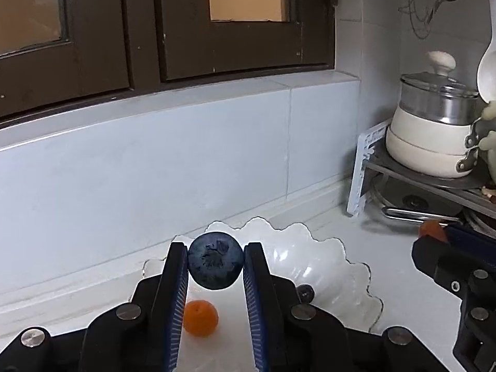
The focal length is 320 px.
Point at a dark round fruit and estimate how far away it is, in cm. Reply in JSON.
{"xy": [214, 254], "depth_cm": 11.5}
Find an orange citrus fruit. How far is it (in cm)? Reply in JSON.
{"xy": [199, 313], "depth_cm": 34.8}
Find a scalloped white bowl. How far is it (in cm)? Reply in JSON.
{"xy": [217, 364], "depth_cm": 31.0}
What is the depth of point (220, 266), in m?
0.113
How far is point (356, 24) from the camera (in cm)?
51.1
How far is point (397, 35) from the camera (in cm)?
55.6
